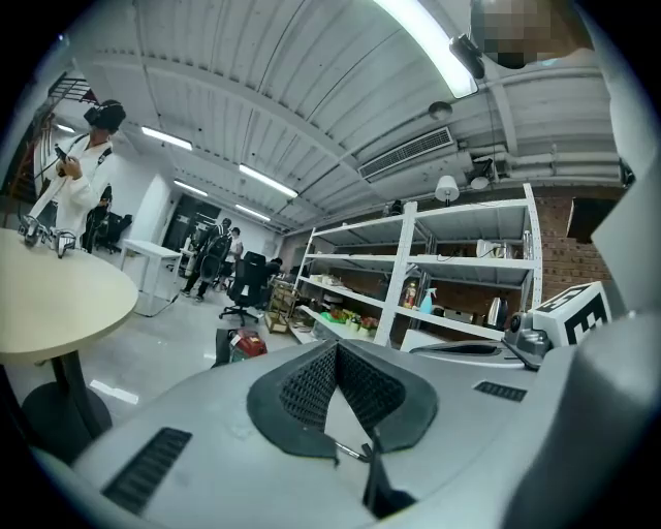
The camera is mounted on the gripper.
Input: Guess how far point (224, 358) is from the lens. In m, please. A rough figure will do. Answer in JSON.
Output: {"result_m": 1.04}
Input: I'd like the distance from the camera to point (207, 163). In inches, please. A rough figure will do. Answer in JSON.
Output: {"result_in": 112}
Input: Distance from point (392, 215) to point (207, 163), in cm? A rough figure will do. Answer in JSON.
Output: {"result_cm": 445}
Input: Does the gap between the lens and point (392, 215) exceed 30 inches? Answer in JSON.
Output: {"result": true}
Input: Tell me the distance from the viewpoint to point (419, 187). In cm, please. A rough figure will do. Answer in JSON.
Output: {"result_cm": 177}
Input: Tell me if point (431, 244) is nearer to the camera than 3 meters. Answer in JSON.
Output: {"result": true}
